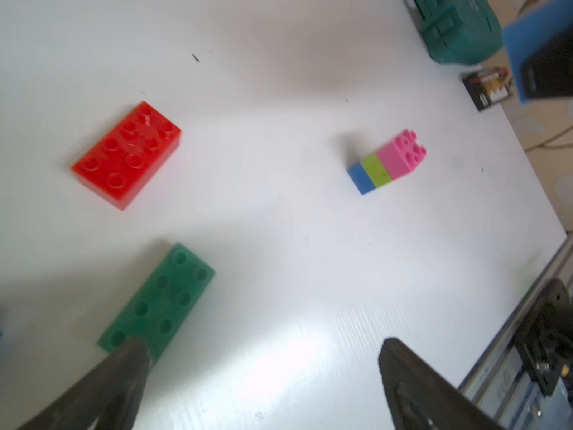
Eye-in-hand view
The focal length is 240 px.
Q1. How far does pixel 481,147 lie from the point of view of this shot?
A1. Roughly 0.442m

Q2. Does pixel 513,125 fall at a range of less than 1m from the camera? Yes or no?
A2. Yes

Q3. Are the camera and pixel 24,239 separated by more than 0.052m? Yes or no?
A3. Yes

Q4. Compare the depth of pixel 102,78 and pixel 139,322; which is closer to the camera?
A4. Pixel 139,322

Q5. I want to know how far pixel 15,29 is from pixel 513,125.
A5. Roughly 0.812m

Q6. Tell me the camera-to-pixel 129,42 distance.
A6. Roughly 0.178m

